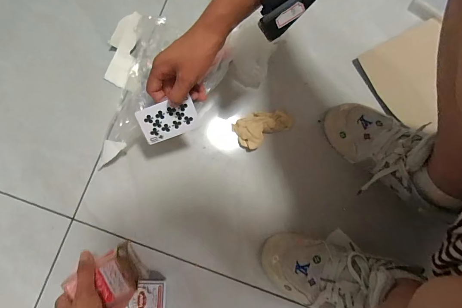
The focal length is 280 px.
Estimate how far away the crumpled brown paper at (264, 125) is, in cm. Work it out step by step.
Edges: (238, 142), (289, 117)
Real size ~ 10.6 cm
Apparent size = sqrt((289 - 238)**2 + (142 - 117)**2) = 57 px
Depth = focal length * real size / apparent size = 280 * 10.6 / 57 = 52.1 cm
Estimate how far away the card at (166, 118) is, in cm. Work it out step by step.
Edges: (140, 129), (196, 109)
Real size ~ 8.7 cm
Apparent size = sqrt((196 - 140)**2 + (129 - 109)**2) = 59 px
Depth = focal length * real size / apparent size = 280 * 8.7 / 59 = 41.3 cm
